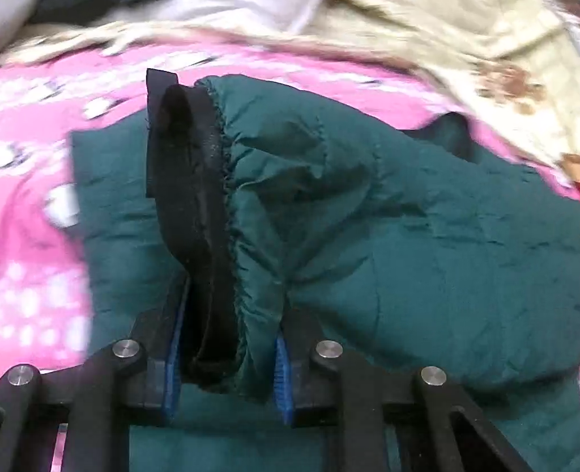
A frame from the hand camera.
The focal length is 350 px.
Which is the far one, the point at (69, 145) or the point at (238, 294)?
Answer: the point at (69, 145)
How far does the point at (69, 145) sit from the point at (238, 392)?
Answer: 17.6 cm
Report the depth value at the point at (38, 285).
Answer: 19.6 cm
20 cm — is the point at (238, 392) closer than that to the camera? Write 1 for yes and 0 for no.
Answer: 1
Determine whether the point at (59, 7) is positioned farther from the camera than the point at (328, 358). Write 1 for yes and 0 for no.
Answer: 1
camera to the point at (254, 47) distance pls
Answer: 39.5 cm
